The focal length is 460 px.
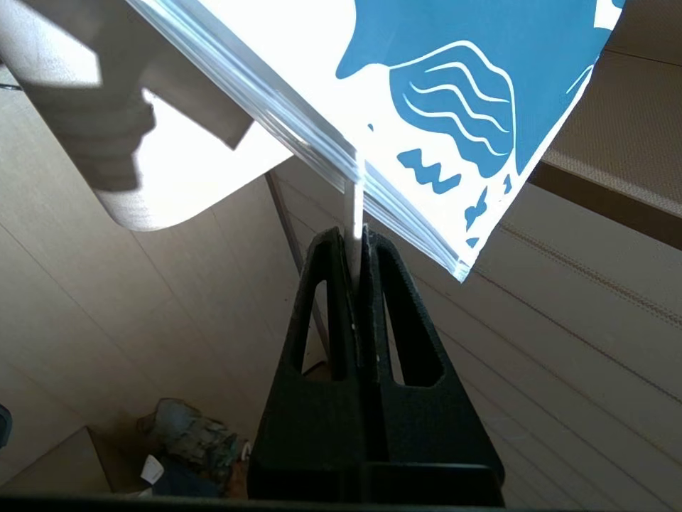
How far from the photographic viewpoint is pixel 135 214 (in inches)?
9.50

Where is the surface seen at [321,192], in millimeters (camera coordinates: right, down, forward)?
(-47, -149, 1068)

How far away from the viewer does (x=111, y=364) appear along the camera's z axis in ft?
3.922

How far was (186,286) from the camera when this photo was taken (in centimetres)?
121.2

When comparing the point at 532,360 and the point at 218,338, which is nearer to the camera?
the point at 532,360

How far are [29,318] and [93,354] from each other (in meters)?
0.197

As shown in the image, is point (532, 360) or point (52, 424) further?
point (52, 424)

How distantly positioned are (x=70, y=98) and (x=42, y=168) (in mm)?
832

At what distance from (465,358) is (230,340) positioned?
2.456ft

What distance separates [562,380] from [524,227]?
0.960 feet

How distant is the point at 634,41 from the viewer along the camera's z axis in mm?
318

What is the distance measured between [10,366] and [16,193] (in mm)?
444

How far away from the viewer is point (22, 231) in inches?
35.56

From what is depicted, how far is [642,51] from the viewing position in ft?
1.032

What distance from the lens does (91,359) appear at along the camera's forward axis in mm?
1152

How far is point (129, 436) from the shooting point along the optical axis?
136.3 centimetres

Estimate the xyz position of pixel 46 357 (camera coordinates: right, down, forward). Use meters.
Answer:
(-0.722, 0.248, 1.074)

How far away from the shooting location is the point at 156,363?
1.281m

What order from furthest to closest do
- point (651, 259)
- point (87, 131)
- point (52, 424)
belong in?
point (52, 424), point (651, 259), point (87, 131)

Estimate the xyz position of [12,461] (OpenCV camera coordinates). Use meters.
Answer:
(-0.879, 0.551, 1.162)

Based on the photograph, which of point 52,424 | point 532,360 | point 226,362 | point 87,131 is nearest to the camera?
point 87,131

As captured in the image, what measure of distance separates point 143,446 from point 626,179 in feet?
4.949

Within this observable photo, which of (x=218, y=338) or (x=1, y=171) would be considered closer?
(x=1, y=171)
